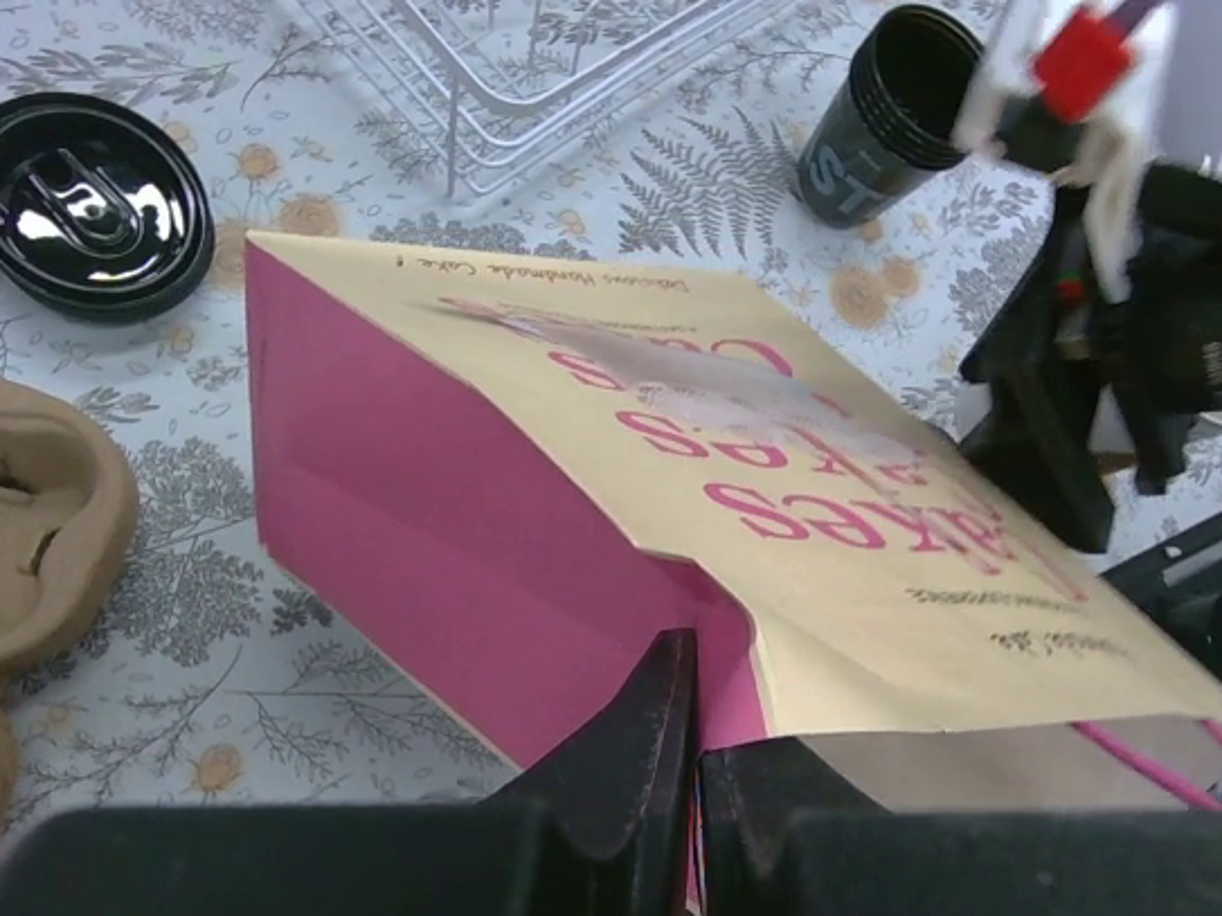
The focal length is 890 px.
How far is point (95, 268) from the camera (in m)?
0.385
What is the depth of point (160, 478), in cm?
40.6
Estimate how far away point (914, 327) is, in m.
0.599
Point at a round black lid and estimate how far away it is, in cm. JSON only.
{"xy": [106, 230], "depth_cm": 38.8}
